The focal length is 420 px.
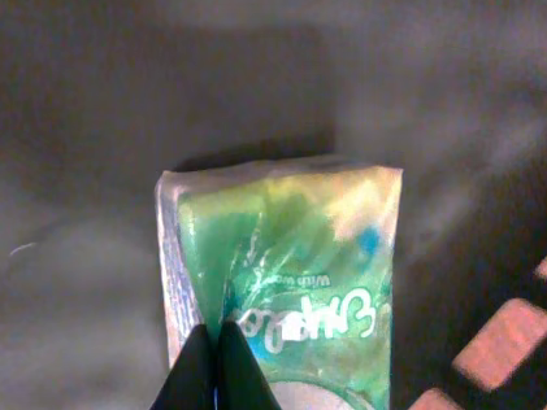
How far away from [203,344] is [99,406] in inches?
1.73

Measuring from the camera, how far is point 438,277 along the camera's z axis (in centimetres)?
13.5

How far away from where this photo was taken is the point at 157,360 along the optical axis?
0.350ft

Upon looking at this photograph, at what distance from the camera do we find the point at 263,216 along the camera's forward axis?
3.65 inches

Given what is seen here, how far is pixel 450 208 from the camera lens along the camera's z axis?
13.1 cm

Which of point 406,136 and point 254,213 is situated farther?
point 406,136

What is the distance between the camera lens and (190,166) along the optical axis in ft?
0.320

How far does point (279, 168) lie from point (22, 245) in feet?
0.200

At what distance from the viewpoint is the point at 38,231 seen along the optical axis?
0.286 feet

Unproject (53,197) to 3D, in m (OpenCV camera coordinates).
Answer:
(-0.048, -0.002, 0.087)

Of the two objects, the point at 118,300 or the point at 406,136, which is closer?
the point at 118,300

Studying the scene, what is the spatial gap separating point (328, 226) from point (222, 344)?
3.6cm

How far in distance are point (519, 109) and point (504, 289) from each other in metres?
0.053

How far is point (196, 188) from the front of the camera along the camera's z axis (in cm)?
9.0

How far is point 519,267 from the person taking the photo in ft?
0.443

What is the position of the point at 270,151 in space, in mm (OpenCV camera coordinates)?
(-1, -13, 104)

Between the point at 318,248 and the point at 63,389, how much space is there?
72 millimetres

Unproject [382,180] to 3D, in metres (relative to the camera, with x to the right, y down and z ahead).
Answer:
(0.025, -0.006, 0.105)

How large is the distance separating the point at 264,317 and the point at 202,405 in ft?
0.112

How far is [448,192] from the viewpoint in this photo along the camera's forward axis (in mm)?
130
